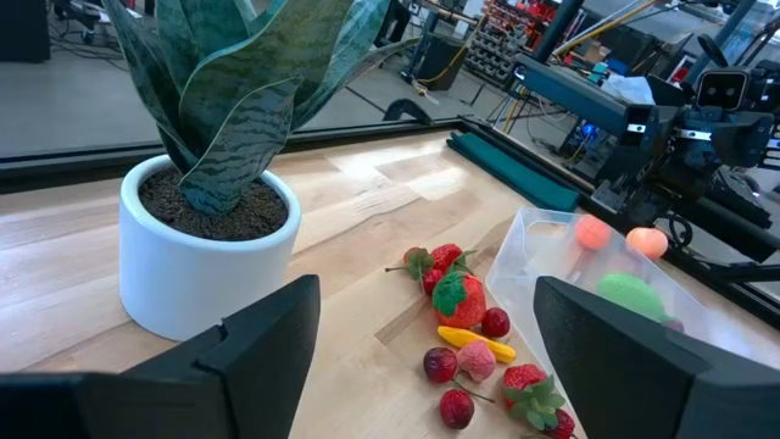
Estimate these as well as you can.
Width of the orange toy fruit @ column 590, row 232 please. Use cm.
4.7 centimeters
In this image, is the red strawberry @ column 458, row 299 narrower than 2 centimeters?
Nope
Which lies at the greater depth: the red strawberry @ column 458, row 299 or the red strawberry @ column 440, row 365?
The red strawberry @ column 458, row 299
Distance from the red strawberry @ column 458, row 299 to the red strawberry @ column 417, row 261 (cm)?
7.2 centimeters
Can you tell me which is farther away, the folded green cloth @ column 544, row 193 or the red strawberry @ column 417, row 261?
The folded green cloth
